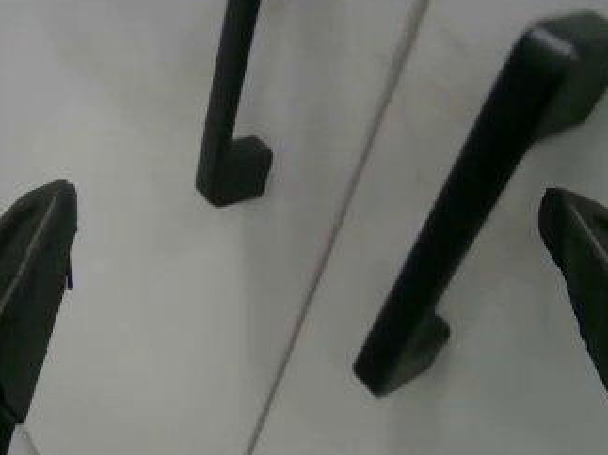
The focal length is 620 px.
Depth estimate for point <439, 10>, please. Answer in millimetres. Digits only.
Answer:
132
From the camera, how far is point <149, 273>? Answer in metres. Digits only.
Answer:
0.260
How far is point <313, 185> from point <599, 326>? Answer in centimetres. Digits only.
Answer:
8.7
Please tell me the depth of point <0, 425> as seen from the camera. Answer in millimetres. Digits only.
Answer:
87
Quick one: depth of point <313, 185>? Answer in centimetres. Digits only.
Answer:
17.3
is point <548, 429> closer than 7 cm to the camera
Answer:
no
